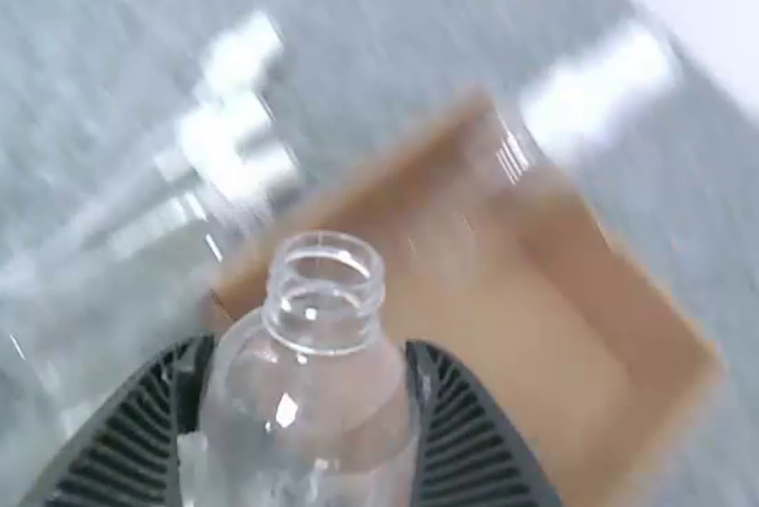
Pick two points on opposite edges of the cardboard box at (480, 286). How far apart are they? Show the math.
Actual span: about 18.0 cm
Endpoints: (325, 197), (690, 407)
Span in pixels = sqrt((690 - 325)^2 + (407 - 197)^2) = 421 px
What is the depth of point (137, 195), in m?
0.288
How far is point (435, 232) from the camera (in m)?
0.322
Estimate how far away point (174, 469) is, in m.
0.091
